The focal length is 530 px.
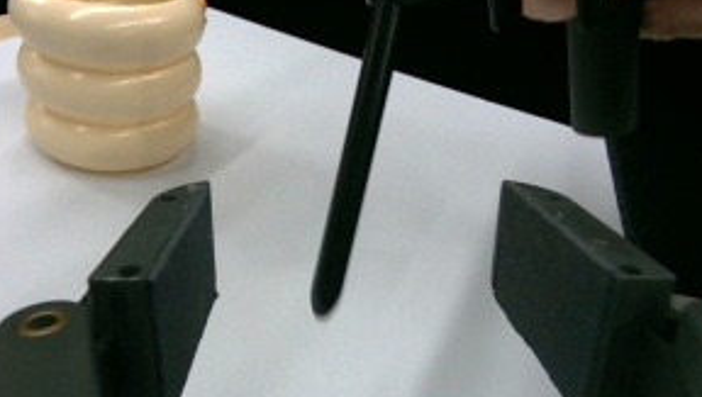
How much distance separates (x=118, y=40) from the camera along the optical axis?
257 mm

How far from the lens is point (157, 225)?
0.273 ft

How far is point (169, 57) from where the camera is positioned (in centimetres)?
28.1

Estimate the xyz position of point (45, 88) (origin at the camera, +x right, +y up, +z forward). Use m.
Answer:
(-0.165, 0.059, 0.272)

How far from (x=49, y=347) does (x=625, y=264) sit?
0.252 feet

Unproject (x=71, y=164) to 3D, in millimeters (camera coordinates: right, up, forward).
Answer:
(-164, 20, 298)

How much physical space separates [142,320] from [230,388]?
0.530ft

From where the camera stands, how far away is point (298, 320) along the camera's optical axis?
25.4cm

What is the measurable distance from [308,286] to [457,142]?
222mm

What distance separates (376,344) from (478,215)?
0.476ft

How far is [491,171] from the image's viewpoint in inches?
16.45

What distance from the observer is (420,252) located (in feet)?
1.039

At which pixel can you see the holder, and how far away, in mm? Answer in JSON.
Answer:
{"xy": [113, 62], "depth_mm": 264}

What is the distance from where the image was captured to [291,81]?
1.555 ft

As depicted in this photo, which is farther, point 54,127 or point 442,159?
point 442,159

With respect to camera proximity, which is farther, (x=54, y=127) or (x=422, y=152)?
(x=422, y=152)

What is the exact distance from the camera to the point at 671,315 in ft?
0.254

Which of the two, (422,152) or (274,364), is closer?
(274,364)
